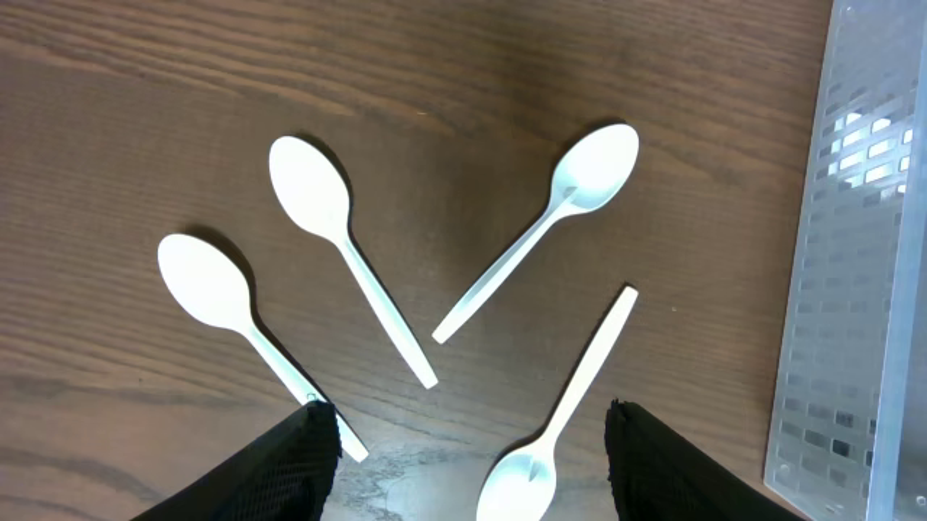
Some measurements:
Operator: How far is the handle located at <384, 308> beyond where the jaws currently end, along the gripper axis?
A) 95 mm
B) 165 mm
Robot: B)
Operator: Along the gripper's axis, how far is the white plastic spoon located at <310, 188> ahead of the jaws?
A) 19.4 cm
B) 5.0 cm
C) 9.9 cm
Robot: A)
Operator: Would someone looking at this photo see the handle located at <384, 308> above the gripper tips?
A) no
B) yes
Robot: B)
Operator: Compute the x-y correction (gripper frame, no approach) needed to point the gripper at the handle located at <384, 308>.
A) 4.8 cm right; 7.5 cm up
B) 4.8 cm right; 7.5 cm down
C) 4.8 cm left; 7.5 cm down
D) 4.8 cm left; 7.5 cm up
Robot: C)
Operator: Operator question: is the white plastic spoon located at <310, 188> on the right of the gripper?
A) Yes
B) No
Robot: B)
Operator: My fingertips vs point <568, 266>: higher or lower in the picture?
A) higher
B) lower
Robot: B)
